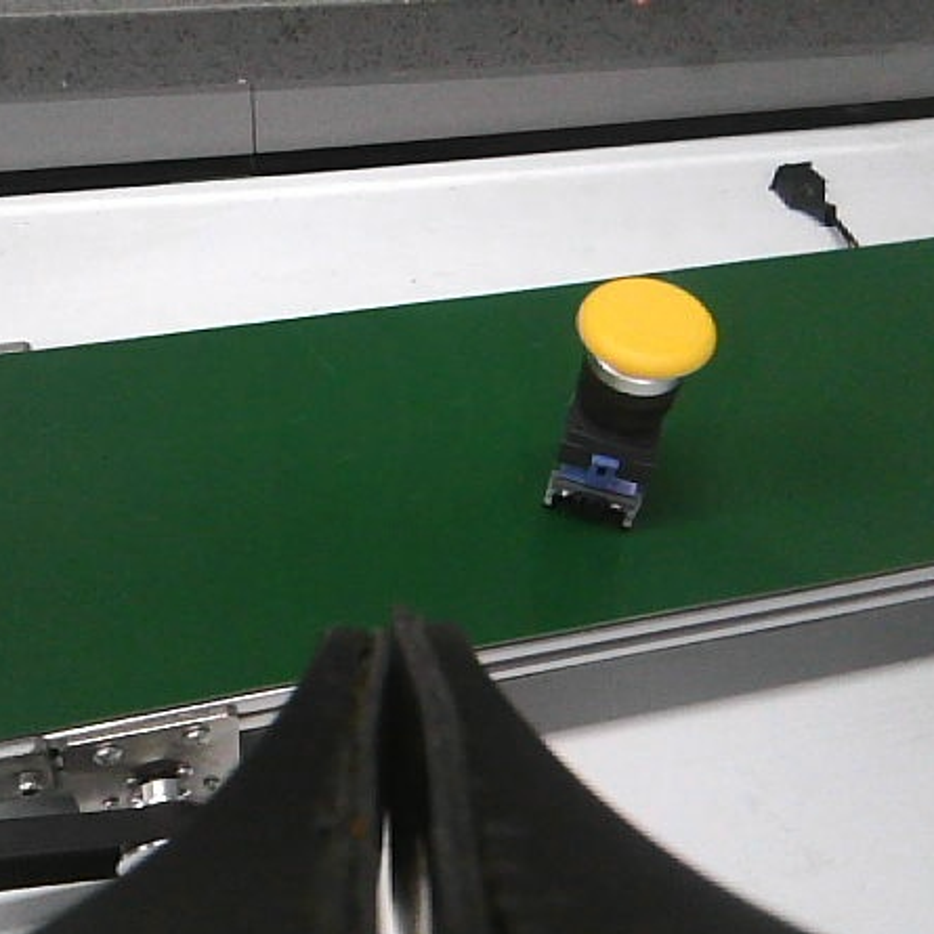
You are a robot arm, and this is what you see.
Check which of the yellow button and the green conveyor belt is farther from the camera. green conveyor belt
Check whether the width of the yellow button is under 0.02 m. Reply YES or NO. NO
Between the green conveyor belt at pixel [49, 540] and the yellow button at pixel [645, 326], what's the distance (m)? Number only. 0.19
